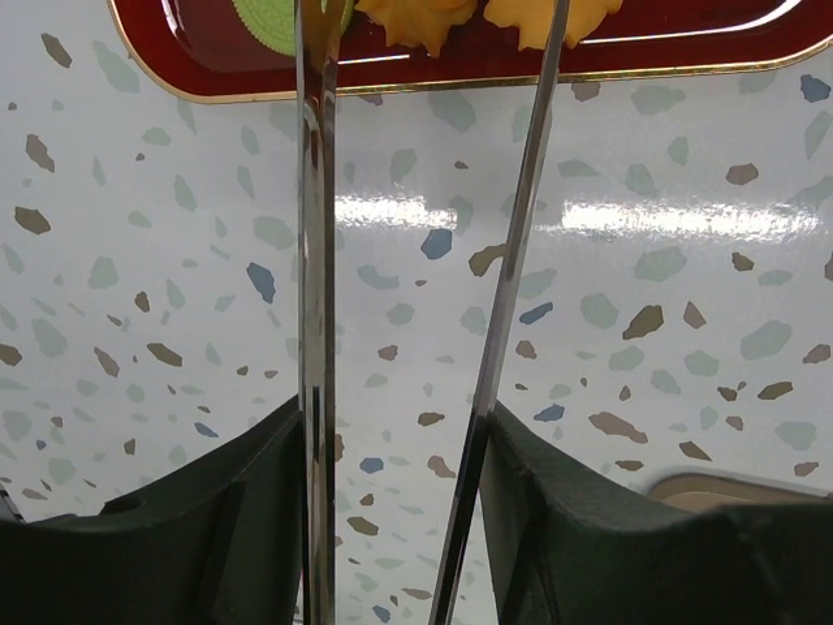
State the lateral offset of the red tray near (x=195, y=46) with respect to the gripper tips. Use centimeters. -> left: 7.9 cm
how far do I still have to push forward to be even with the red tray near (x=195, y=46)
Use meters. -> about 0.126 m
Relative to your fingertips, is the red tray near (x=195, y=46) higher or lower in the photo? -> higher
